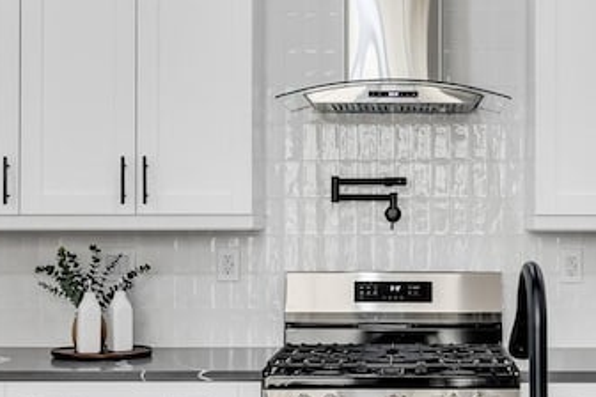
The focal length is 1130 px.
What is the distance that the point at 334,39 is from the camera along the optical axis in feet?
12.9

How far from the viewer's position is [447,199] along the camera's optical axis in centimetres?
391

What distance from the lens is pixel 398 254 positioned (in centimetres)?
392

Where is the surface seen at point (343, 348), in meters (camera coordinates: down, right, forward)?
(0.50, 0.15, 3.74)

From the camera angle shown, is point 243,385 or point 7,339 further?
point 7,339

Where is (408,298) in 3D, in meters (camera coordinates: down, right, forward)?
(0.35, 0.38, 3.86)

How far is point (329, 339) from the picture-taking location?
3.88 meters

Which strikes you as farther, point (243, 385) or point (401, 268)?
point (401, 268)

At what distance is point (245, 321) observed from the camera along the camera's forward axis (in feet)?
13.1

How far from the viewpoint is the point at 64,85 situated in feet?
12.1

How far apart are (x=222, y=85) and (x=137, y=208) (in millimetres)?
479

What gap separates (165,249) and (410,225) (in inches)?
34.1

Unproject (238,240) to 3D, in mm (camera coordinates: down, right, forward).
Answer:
(147, -207, 3992)

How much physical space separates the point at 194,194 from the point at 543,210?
1.13 meters

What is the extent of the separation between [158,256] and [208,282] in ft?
0.65

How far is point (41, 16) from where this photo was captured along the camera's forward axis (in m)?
3.71

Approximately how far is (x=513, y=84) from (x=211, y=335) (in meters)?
1.38

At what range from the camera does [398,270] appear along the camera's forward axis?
3.92 m

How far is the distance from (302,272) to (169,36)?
93 centimetres

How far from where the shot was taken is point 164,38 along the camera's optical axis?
3670mm
